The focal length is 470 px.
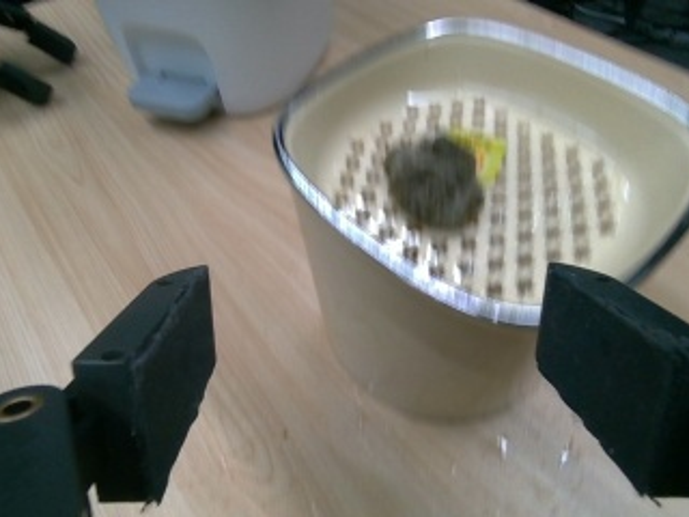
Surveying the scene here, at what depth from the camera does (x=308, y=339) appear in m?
0.270

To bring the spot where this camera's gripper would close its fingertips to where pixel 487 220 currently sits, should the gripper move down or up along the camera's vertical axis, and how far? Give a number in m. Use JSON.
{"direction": "up", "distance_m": 0.021}

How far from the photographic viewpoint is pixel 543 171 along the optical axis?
201 mm

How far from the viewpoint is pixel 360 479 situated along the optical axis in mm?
226

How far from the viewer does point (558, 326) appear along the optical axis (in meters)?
0.090

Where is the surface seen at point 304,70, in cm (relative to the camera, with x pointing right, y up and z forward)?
(-3.5, 16.3, 40.3)

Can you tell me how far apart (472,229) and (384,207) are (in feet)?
0.117

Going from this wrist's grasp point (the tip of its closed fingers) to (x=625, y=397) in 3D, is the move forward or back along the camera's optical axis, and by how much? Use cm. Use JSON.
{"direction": "back", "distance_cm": 3.9}

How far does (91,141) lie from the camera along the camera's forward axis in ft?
1.236

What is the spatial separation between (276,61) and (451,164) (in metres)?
0.233

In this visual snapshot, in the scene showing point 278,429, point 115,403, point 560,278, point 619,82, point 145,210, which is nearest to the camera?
point 115,403

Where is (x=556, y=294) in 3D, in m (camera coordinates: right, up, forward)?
(0.041, -0.007, 0.090)

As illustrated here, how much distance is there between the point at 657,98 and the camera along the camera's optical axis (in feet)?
0.611

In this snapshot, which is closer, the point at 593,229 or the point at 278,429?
the point at 593,229

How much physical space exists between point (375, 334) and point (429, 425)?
0.078 metres

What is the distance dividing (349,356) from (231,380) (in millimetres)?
70

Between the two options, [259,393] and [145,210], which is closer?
[259,393]

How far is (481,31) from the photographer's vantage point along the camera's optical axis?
223 mm

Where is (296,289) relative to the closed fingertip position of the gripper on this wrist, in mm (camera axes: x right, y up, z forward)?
(-37, -13, 177)

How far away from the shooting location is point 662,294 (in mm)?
286

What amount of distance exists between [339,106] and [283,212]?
0.441ft

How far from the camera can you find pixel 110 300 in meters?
0.286

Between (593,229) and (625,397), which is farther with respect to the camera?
(593,229)

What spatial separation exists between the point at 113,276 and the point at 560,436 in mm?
276

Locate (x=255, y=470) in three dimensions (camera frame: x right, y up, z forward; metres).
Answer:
(-0.044, -0.104, 0.228)

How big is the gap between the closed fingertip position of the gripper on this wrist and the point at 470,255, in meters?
0.073

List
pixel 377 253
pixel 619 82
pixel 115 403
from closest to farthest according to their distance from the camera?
1. pixel 115 403
2. pixel 377 253
3. pixel 619 82
